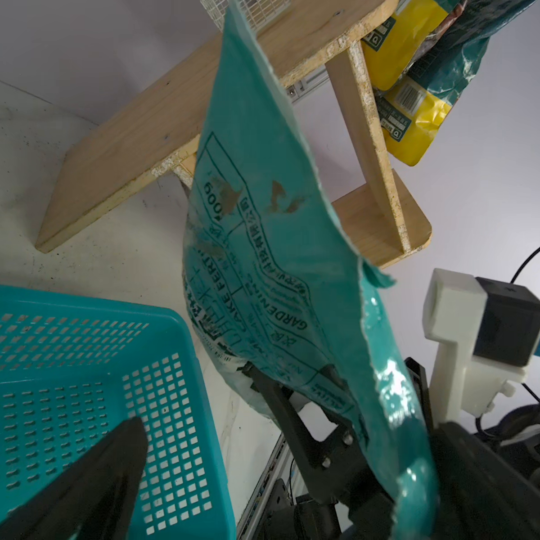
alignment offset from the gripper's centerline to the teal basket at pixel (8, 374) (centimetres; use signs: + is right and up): -26.8, -12.6
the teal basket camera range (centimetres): 28.5
